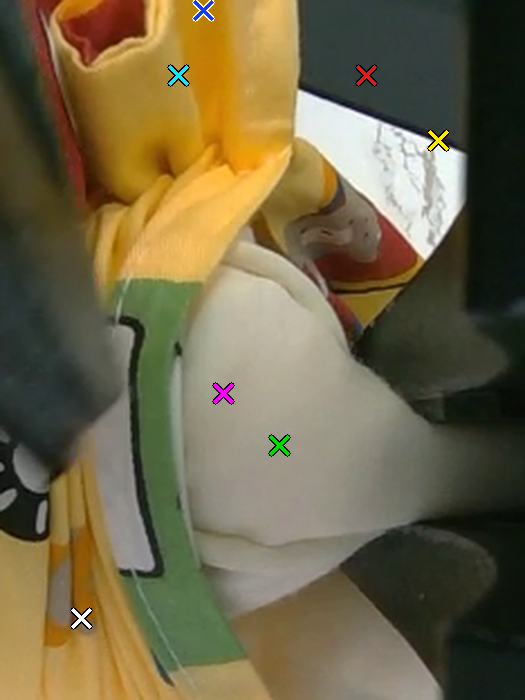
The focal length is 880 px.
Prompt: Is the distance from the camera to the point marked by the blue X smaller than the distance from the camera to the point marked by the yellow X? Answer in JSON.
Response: {"estimate": true}

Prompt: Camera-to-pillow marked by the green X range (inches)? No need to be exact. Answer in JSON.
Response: {"estimate_in": 4}

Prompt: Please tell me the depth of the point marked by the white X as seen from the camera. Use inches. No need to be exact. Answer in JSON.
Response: {"estimate_in": 4}

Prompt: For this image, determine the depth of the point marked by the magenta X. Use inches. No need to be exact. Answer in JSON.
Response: {"estimate_in": 4}

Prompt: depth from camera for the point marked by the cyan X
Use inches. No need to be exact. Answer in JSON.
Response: {"estimate_in": 4}

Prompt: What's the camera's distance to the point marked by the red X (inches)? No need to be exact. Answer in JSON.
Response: {"estimate_in": 14}

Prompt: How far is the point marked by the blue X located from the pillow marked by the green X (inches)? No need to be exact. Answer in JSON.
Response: {"estimate_in": 2}

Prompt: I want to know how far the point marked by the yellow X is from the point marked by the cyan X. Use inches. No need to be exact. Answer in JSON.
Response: {"estimate_in": 11}

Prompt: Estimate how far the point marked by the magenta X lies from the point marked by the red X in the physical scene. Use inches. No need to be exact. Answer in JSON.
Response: {"estimate_in": 11}

